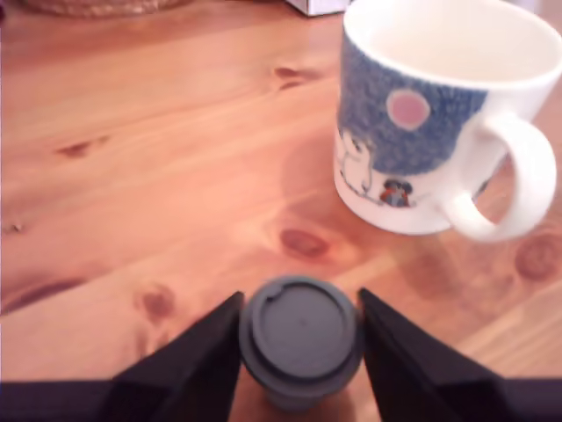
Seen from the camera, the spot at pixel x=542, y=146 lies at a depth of 12.3 cm.
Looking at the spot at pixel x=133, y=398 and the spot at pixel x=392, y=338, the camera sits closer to the spot at pixel x=133, y=398.
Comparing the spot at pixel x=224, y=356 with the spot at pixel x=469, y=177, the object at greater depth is the spot at pixel x=469, y=177.
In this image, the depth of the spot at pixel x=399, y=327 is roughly 10.1 cm.
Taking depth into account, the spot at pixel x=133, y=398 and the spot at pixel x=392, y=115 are 11.6 cm apart.
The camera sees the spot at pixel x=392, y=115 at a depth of 13.9 cm.
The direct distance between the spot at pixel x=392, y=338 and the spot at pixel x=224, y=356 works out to 4.4 cm.
